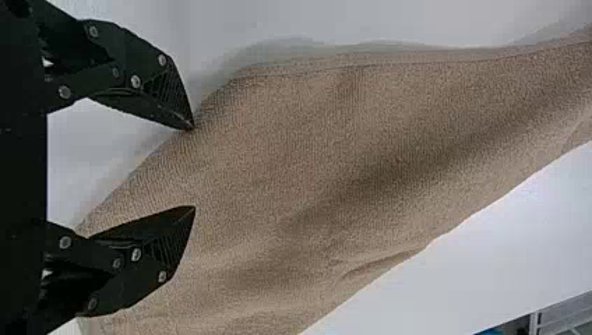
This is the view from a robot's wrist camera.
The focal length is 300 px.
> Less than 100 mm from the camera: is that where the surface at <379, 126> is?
nope
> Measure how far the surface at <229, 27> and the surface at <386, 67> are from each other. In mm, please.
114
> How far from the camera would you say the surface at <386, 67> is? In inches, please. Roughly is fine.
9
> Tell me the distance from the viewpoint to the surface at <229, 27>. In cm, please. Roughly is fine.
20
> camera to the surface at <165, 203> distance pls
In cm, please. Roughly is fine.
23
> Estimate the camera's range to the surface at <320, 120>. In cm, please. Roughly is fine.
23
